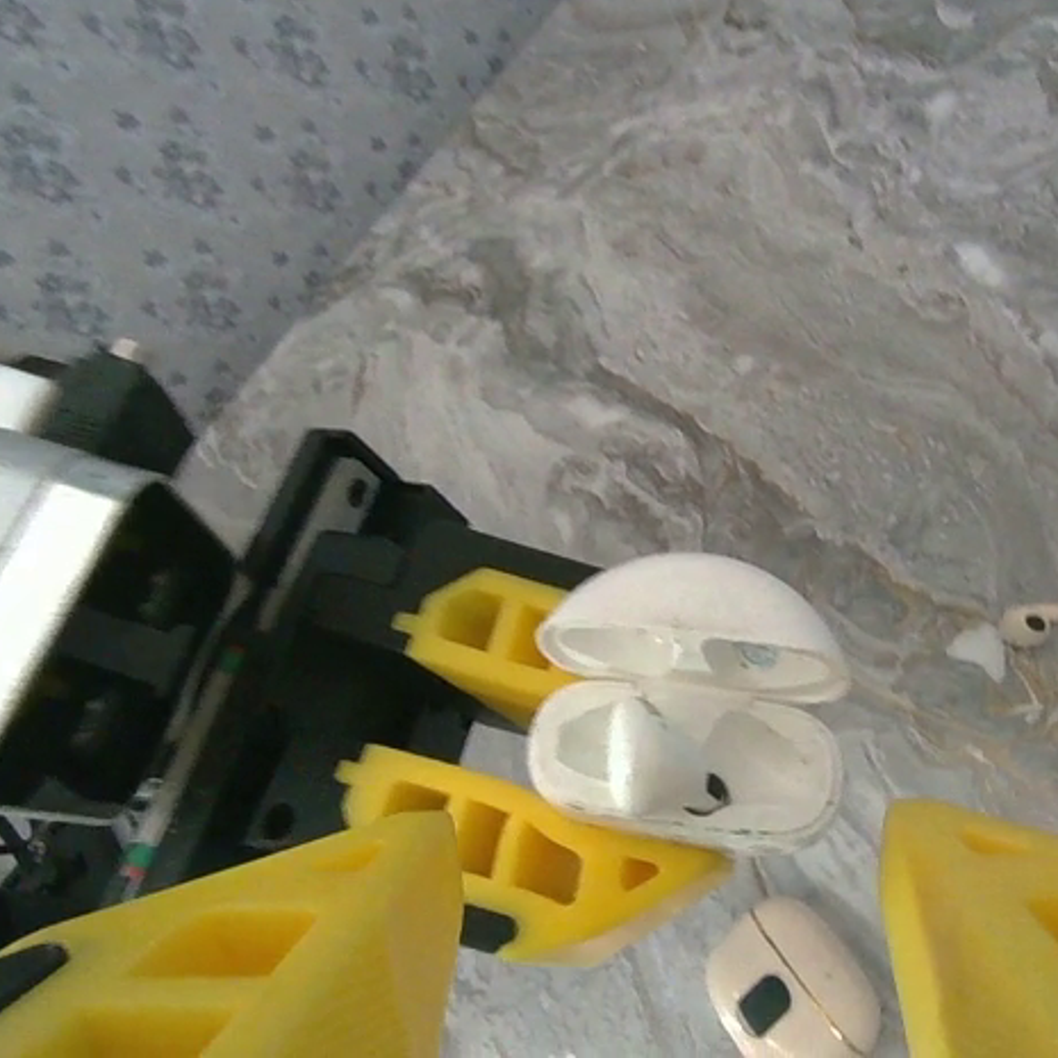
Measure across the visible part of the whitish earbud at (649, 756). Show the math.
Real size ≈ 1.4 cm
Edge pixels: (608, 756), (701, 756)
Apparent size = 701 − 608 = 93 px
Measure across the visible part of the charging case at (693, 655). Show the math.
Real size ≈ 4.3 cm
Edge pixels: (677, 840), (703, 555)
Apparent size = √((703 − 677)² + (840 − 555)²) = 286 px
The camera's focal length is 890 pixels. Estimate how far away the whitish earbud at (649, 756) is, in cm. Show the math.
Depth = focal length × real size / apparent size = 890 × 1.4 / 93 = 13.4 cm
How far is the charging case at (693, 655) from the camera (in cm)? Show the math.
Depth = focal length × real size / apparent size = 890 × 4.3 / 286 = 13.4 cm
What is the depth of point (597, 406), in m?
0.458
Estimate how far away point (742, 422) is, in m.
0.411
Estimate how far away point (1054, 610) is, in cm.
30.3
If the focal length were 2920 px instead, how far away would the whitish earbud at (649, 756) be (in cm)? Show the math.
Depth = focal length × real size / apparent size = 2920 × 1.4 / 93 = 44.0 cm
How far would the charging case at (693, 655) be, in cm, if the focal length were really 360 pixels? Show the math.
Depth = focal length × real size / apparent size = 360 × 4.3 / 286 = 5.4 cm
